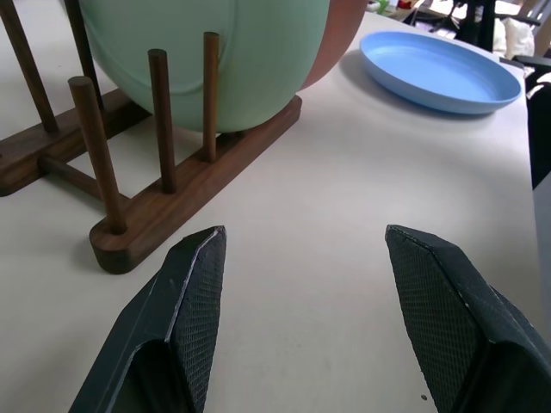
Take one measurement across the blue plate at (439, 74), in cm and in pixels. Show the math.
True span: about 18.8 cm
Opposite edges: (361, 48), (514, 99)
Apparent span = sqrt((514 - 361)^2 + (99 - 48)^2) = 161 px
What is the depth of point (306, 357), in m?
0.158
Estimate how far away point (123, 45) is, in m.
0.204
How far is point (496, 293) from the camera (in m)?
0.067
